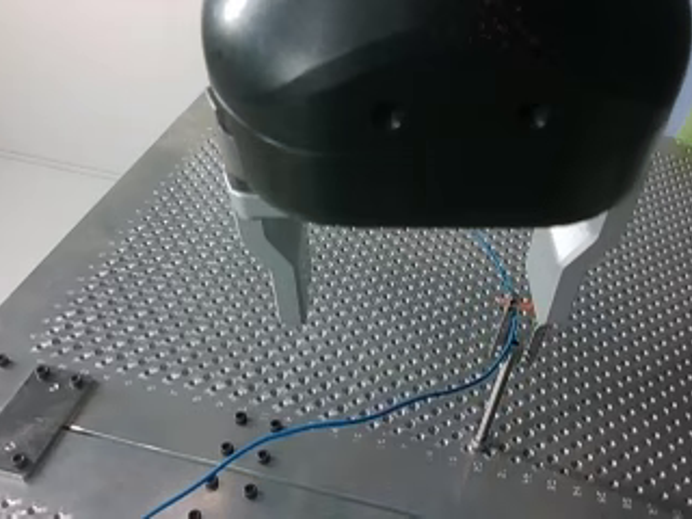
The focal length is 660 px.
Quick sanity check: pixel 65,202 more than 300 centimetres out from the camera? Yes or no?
No.

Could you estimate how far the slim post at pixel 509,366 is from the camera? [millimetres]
478 millimetres.

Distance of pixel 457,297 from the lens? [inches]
26.7 inches.

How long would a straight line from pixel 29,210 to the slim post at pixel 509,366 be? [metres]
1.683 metres.

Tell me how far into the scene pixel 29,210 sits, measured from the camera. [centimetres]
183.1 centimetres.

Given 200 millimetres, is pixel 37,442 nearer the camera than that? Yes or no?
No.

